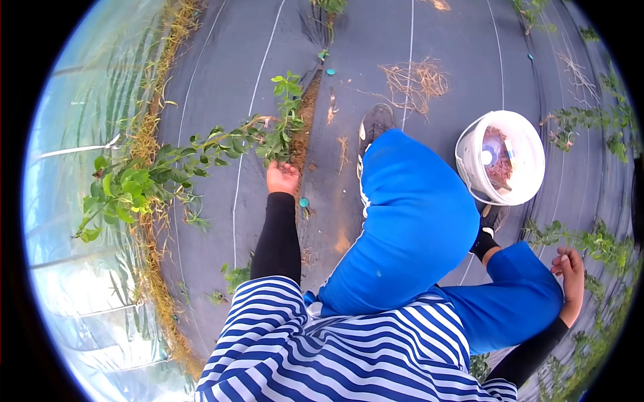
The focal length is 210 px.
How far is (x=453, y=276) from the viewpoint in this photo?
0.678m

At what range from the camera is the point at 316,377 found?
0.492ft

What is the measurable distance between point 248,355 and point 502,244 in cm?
84.6

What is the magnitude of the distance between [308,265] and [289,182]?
14.94 inches

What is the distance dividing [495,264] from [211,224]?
1.014m

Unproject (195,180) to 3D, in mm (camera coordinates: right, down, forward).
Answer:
(-592, -106, 722)

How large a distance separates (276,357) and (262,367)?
0.072ft

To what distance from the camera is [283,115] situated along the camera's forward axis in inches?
17.02

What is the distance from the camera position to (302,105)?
0.634 metres

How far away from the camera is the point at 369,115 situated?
57.6cm

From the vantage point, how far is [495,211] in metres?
0.546

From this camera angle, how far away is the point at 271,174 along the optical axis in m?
0.498

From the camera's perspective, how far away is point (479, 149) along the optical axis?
1.309 feet

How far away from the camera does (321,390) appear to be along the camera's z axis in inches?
5.35

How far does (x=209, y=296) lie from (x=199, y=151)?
851mm

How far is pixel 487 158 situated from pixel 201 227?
3.433 ft

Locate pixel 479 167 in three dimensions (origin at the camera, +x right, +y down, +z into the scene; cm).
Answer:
(35.0, -9.0, 40.6)

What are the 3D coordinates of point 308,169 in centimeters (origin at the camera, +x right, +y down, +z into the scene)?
(-8.9, -11.8, 67.0)
